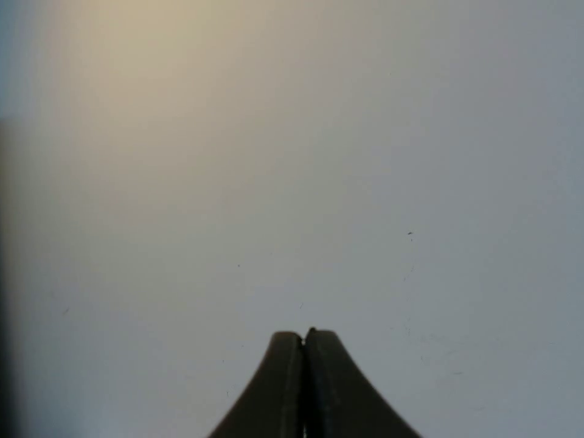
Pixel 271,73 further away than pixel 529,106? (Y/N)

Y

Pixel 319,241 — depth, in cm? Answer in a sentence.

From the viewpoint of this photo, pixel 319,241 is 70.2 cm away.

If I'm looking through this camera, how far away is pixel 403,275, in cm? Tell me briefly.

The picture puts pixel 403,275 at a depth of 64.7 cm.

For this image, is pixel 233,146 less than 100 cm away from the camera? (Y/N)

Y

